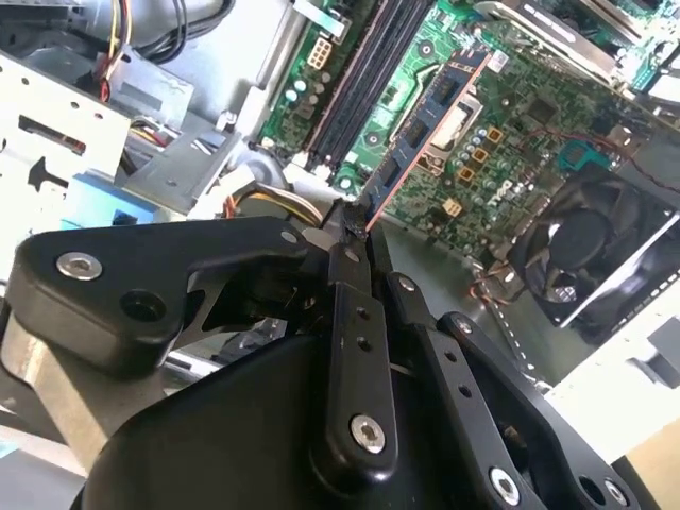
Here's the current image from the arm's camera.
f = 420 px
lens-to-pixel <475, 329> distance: 11.7cm
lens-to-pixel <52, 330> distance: 6.5cm
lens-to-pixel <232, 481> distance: 5.5cm
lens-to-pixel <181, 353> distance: 25.3cm
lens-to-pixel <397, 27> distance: 29.2cm
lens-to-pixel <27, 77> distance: 17.6cm
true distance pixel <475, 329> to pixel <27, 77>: 20.4cm
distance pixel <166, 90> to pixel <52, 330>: 25.3cm
